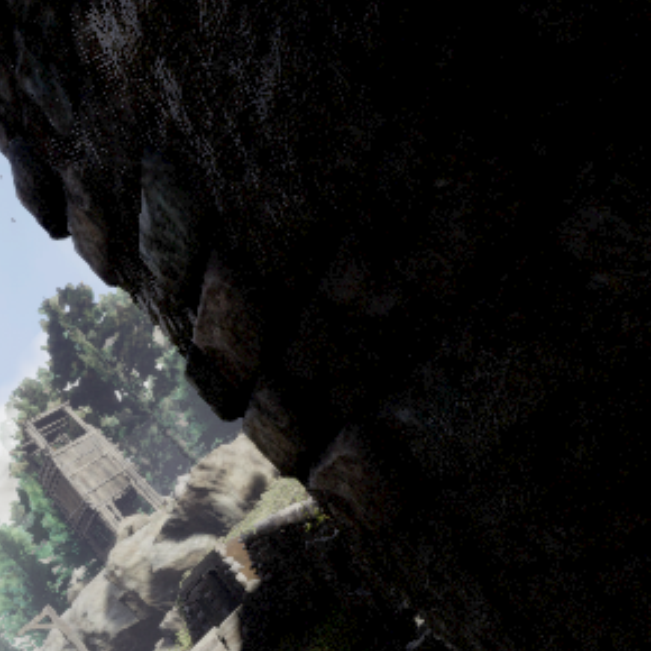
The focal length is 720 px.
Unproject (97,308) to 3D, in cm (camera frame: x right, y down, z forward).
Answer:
(-1434, -86, 4517)

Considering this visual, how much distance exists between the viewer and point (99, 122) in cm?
292

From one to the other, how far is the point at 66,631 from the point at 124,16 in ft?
88.6

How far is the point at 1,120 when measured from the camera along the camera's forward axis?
3637 mm

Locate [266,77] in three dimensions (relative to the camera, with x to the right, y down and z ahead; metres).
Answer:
(-0.17, -0.64, 2.07)

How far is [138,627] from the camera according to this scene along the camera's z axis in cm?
2855

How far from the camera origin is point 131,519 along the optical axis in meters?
30.6

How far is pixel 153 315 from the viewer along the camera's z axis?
3.60 m

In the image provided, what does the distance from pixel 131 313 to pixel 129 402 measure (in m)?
5.58

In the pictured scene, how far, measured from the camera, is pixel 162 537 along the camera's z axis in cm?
2889

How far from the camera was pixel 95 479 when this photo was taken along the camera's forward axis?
37138 mm

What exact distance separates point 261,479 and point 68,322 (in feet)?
69.0

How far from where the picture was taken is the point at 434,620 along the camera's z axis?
3235 mm

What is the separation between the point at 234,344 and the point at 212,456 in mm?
26137

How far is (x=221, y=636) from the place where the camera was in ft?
53.2

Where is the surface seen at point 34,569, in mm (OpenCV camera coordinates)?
(-22669, 18826, 52169)

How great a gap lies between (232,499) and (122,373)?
1917 cm
